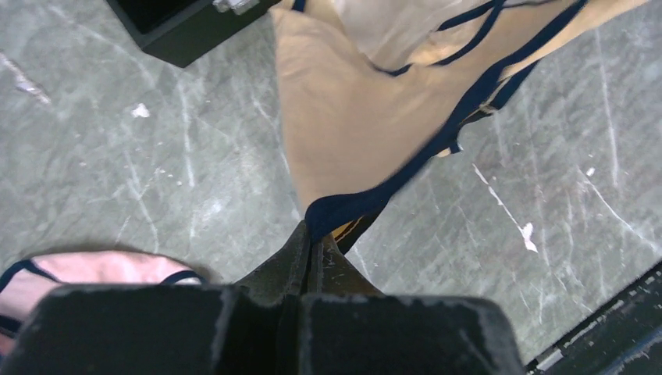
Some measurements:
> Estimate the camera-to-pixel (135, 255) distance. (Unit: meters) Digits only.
0.279
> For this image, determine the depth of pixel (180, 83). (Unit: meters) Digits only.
0.259
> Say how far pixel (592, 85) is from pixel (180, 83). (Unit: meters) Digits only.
0.352
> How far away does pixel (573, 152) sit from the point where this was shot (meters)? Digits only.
0.309
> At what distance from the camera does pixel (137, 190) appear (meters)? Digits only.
0.273
